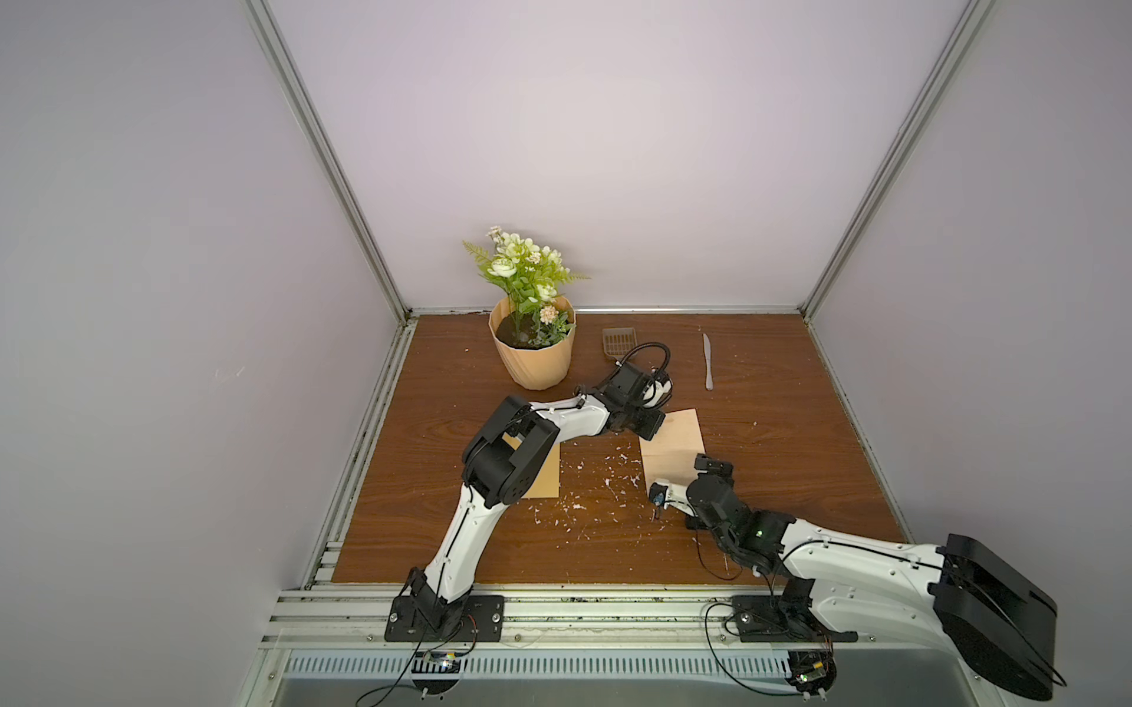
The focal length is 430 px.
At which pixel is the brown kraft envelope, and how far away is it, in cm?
(548, 480), 91.0 cm
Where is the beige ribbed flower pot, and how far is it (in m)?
(531, 366), 0.970 m
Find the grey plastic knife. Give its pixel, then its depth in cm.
(708, 378), 108.1 cm
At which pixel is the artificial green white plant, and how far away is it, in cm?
(531, 280), 88.1 cm
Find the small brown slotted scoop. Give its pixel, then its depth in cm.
(619, 342), 115.9 cm
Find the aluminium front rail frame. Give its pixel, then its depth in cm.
(536, 618), 76.6 cm
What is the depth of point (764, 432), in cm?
99.1
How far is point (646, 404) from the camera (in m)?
0.872
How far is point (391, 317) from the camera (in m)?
1.249
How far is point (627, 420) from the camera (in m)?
0.818
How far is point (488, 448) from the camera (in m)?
0.588
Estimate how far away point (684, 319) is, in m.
1.220
